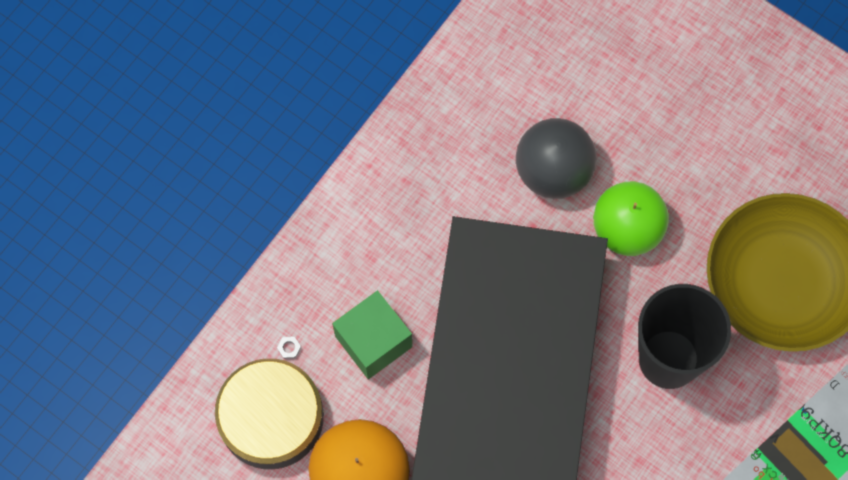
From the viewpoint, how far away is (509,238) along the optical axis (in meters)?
1.50

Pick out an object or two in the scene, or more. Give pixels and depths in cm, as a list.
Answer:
- ball [556, 158]: 150.9 cm
- bowl [783, 271]: 154.3 cm

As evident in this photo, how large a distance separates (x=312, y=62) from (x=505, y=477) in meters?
1.07

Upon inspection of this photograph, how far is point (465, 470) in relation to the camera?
4.738 feet

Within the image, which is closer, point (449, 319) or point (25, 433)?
point (449, 319)

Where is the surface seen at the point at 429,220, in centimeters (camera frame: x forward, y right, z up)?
(156.2, 0.5, 1.6)

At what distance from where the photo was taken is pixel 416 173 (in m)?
1.57

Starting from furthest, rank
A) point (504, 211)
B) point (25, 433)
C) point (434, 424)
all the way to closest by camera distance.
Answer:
point (25, 433) → point (504, 211) → point (434, 424)

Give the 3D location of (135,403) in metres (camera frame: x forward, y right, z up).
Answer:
(2.281, -0.351, -0.199)

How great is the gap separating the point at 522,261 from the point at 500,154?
0.12 metres

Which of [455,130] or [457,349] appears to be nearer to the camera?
[457,349]

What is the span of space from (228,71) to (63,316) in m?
0.38

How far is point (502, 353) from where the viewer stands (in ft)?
4.83

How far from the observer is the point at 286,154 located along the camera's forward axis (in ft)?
7.79

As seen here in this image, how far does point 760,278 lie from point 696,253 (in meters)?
0.06

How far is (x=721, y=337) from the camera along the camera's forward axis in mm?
1445

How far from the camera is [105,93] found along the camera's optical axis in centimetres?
239.9

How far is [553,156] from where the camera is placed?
1509 millimetres
